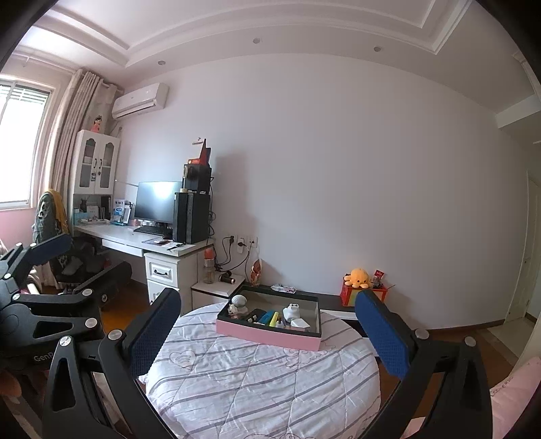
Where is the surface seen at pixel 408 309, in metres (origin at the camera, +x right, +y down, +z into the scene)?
(1.288, 0.704, 1.468)

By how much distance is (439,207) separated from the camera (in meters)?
1.354

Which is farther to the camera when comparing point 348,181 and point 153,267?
point 348,181

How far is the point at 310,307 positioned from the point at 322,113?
1.518m

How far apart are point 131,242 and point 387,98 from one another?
2.443 metres

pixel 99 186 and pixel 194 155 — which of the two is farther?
pixel 99 186

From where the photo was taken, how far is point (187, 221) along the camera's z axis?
1.422m

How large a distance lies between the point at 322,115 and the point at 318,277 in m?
1.341

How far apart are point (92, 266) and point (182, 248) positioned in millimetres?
1064

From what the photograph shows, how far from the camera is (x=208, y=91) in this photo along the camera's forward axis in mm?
1663

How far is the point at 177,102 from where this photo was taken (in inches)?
68.47

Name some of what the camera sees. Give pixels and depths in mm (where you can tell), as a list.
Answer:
- orange plush (359,278): 1356 mm
- monitor (157,202): 1662 mm
- desk (135,236)
- pink box (269,333): 492 mm
- round table (264,388): 333 mm

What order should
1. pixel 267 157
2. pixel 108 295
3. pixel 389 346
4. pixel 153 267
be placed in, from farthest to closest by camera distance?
1. pixel 267 157
2. pixel 153 267
3. pixel 108 295
4. pixel 389 346

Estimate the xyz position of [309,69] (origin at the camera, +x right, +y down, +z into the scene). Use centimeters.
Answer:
(40.4, -149.8, 146.2)

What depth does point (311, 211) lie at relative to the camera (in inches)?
62.18

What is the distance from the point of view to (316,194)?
5.127 feet

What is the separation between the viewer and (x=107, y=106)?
1719 mm

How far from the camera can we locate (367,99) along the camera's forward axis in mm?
1398
